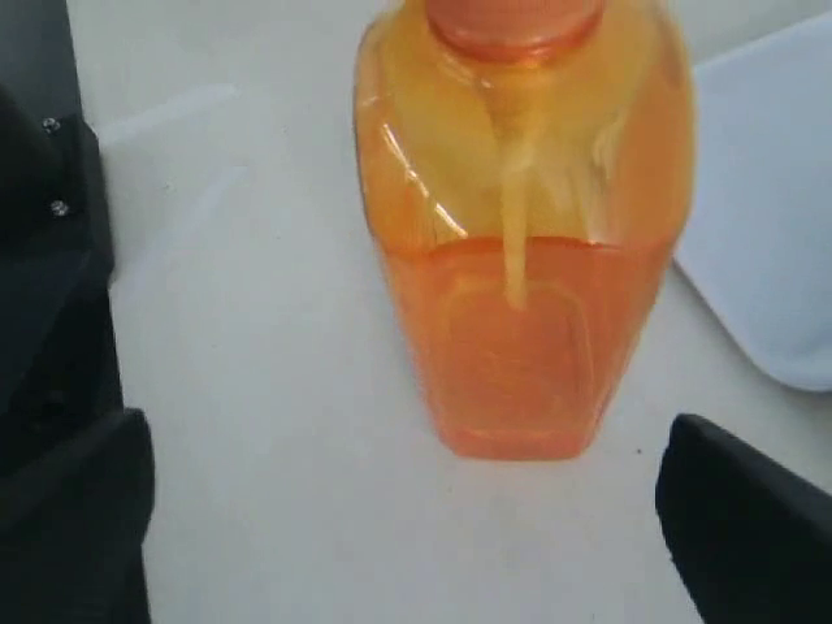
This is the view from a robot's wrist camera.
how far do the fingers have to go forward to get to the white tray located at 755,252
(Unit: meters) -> 0.215
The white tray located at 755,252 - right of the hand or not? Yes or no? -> yes
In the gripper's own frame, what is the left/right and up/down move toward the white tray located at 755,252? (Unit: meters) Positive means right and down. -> (0.180, 0.029)
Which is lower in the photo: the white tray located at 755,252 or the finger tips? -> the finger tips
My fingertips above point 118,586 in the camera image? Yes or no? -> yes
